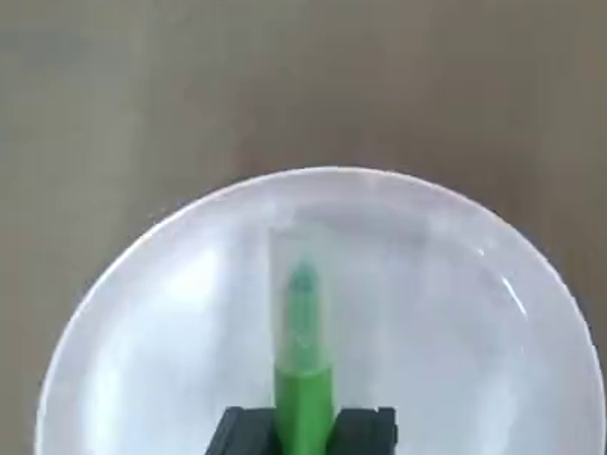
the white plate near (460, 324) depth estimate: 193mm
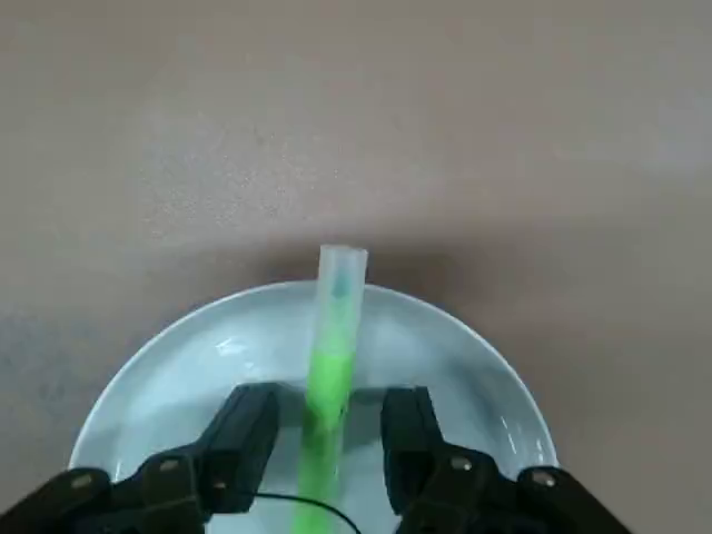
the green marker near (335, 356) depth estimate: 147mm
